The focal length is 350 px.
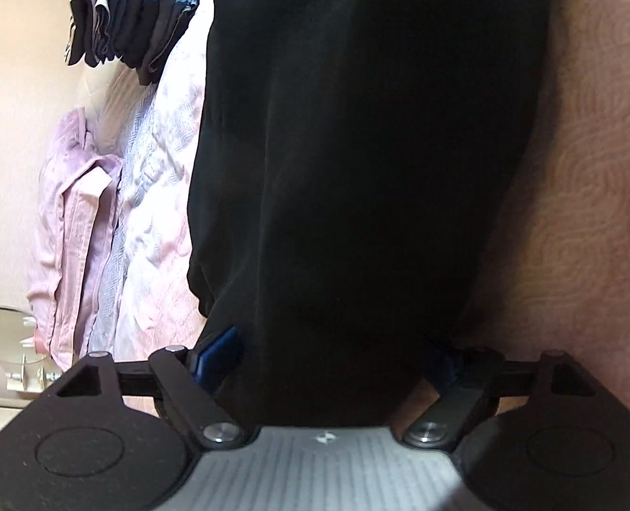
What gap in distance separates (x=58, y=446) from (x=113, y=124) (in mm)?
935

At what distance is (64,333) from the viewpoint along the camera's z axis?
0.867m

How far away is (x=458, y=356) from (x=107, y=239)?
0.917 metres

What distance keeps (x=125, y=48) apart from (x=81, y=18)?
139 mm

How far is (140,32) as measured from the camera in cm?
54.2

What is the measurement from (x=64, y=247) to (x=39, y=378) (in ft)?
3.665

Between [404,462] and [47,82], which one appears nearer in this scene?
[404,462]

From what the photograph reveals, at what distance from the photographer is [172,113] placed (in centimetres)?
41.5

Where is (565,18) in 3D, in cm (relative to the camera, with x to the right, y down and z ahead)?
(7.4, -7.2, 6.6)

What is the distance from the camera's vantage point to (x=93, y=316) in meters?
0.874

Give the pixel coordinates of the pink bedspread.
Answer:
(615, 181)

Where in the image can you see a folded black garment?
(370, 158)

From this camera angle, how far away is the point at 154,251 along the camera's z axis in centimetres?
45.6

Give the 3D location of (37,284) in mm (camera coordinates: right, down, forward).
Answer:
(-848, 87, 824)

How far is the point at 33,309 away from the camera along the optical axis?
35.05 inches

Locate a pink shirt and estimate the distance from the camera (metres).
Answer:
[73,228], 0.739 metres

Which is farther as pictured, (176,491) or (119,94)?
(119,94)

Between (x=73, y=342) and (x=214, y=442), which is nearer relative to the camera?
(x=214, y=442)

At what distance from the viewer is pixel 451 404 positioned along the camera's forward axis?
2.78 inches

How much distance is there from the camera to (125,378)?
81 mm
